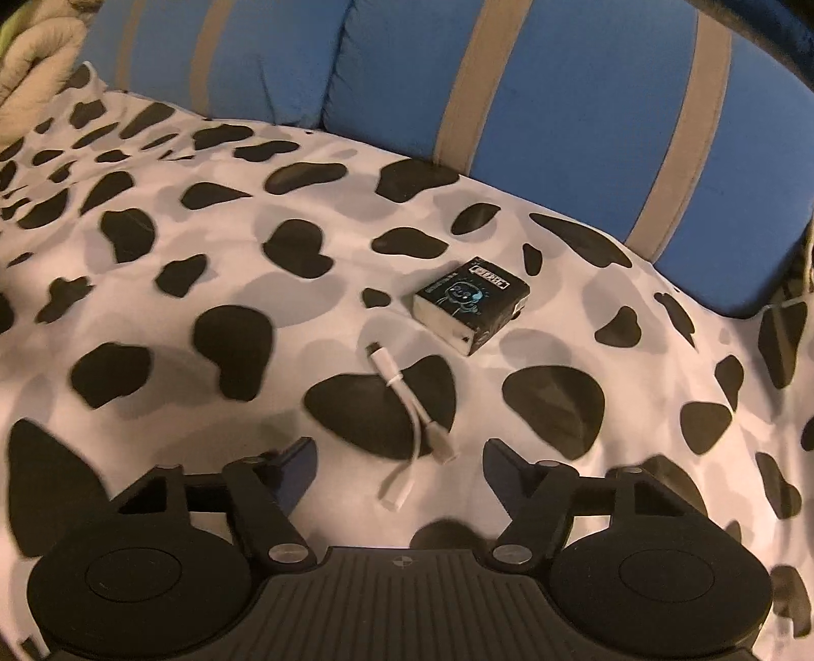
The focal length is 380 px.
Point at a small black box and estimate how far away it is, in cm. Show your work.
Location: (476, 299)
Edges: (447, 274), (497, 330)
Apparent size = √((497 − 447)² + (330 − 274)²) = 75 px
Real size ≈ 5.2 cm
Depth = focal length × real size ÷ apparent size = 380 × 5.2 ÷ 75 = 26.3 cm
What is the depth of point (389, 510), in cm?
17.3
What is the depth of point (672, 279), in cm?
32.9
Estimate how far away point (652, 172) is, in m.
0.281
